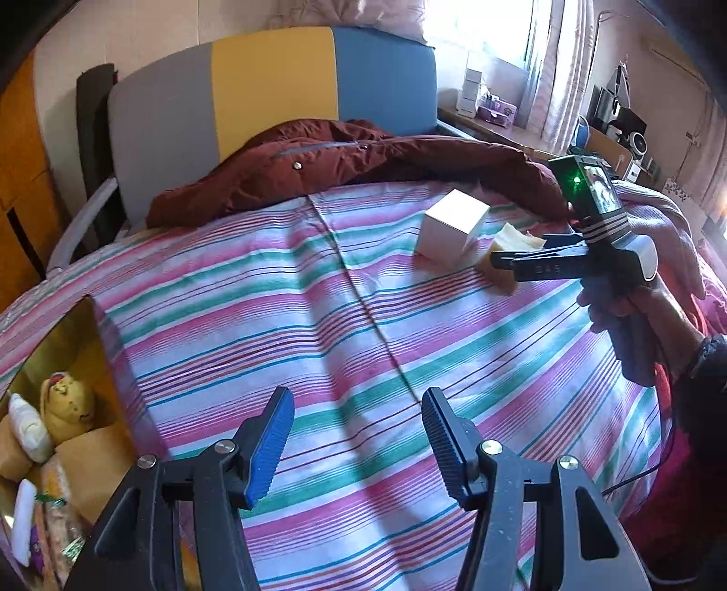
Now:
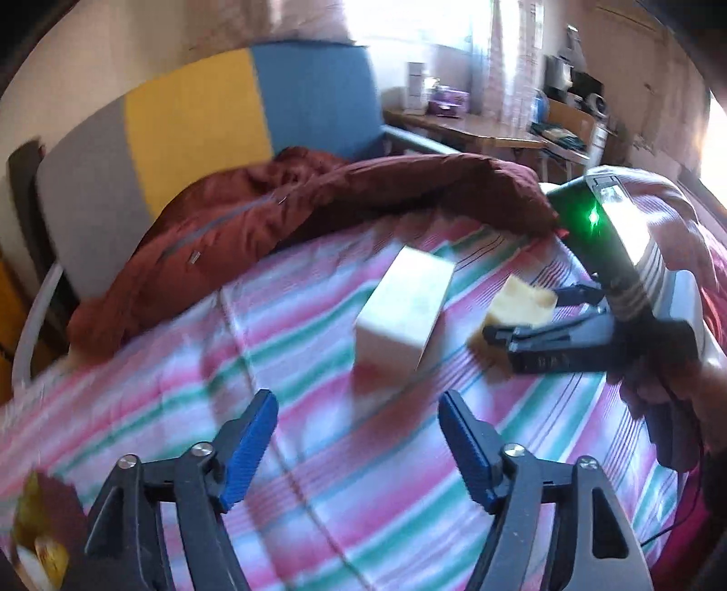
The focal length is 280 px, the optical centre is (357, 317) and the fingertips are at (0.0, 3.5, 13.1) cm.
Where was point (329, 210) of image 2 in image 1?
[396, 164]
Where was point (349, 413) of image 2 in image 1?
[409, 277]
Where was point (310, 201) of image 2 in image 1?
[386, 151]
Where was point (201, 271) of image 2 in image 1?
[300, 177]
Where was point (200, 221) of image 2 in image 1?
[302, 143]
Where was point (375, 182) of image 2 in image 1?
[435, 150]
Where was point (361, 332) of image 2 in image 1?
[424, 222]
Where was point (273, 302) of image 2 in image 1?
[353, 208]
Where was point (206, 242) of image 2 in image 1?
[309, 157]
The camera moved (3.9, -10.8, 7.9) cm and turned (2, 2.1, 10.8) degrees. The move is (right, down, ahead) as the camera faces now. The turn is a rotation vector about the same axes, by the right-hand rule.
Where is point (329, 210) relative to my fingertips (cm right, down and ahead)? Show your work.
Match in image 1: (396, 164)
Lens distortion: too large to triangulate
Depth by eye ≈ 32.0 cm
Right of the camera ≈ -3.4 cm
Down from the camera ≈ -13.0 cm
Offset = (right, down, depth) - fingertips = (-3.4, -13.0, 32.0) - (0.0, 3.5, 13.1) = (-3.4, -16.5, 18.9) cm
Between the fingers? no
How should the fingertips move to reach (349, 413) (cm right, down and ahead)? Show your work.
Match in image 1: (409, 277)
Lens distortion: small
With the camera's turn undone = (409, 277) rotated by (-2, -2.1, -10.8) degrees = (391, 279)
Parallax in y = 279 - 413 = -134 px
Pixels from centre = 279 - 317 = -38 px
Depth = (focal length * move down - pixels from centre * move ahead) / parallax = (280 * (-10.8) - (-38) * 7.9) / (-134) = (-3024 - (-300.2)) / (-134) = -2723.8 / (-134) = 20.3 cm
Right of the camera ≈ -0.6 cm
Down from the camera ≈ 7.2 cm
Offset = (right, down, depth) - fingertips = (-0.6, 7.2, 20.3) - (0.0, 3.5, 13.1) = (-0.6, 3.7, 7.2) cm
Between the fingers? no
